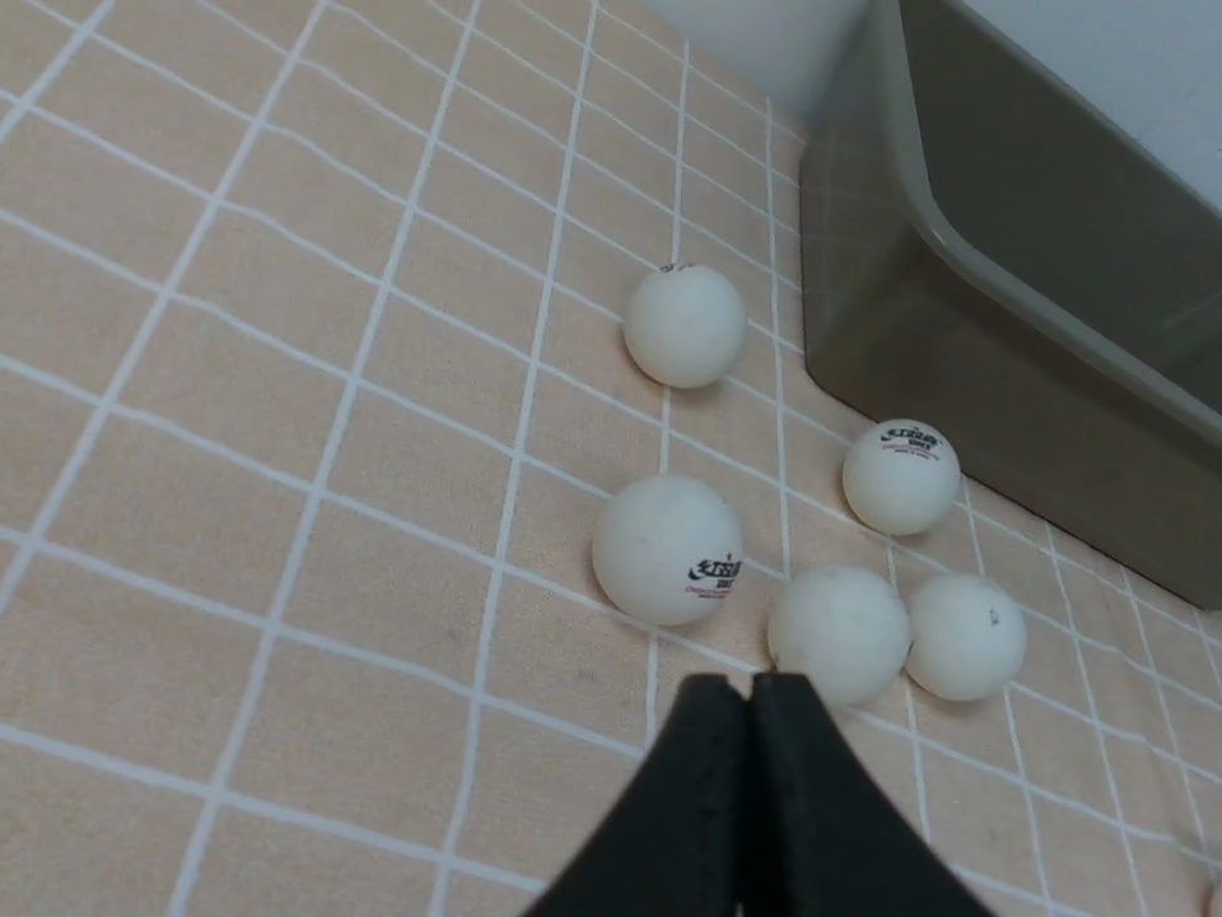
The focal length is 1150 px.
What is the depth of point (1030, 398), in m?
0.416
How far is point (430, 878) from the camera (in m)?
0.235
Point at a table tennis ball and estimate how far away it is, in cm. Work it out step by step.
Position in the image: (900, 473)
Edges: (859, 518), (941, 437)
Size in pixels = √((941 − 859)² + (518 − 437)²) = 115 px
Physical size ≈ 3.9 cm
Distance from the camera = focal length × physical size ÷ size in pixels = 1150 × 3.9 ÷ 115 = 39.0 cm
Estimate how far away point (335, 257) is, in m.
0.320
